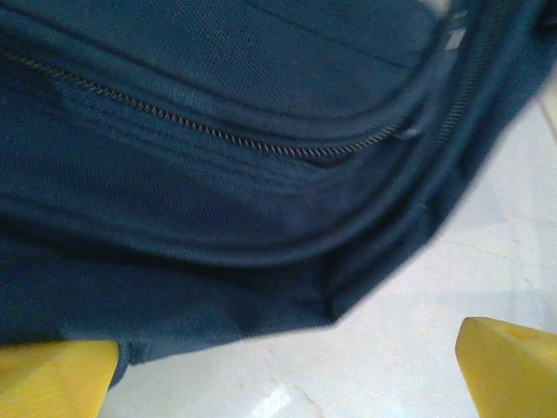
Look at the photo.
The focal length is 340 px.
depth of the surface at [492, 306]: 27 cm
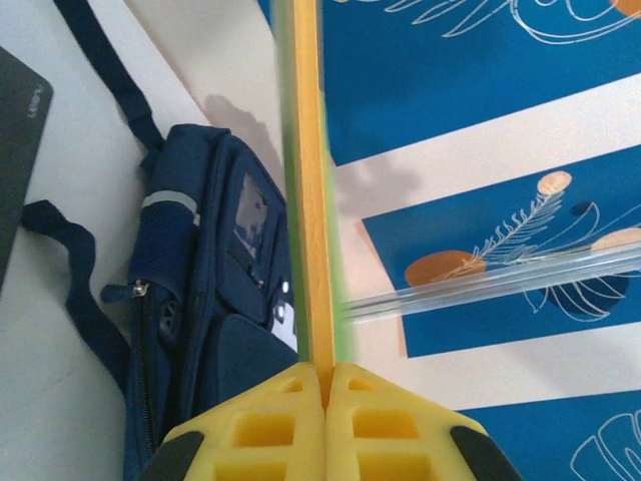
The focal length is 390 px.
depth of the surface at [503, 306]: 80 cm
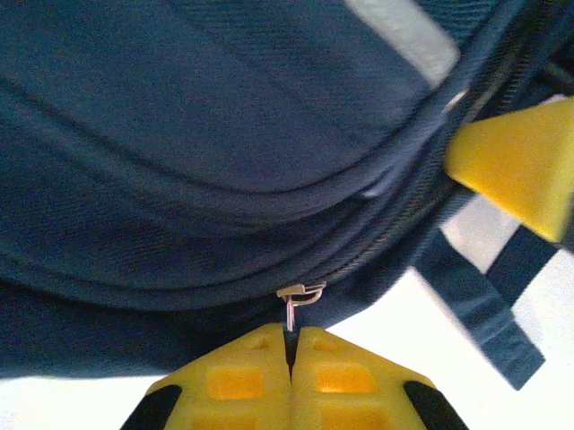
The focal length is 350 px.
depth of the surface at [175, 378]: 7 cm
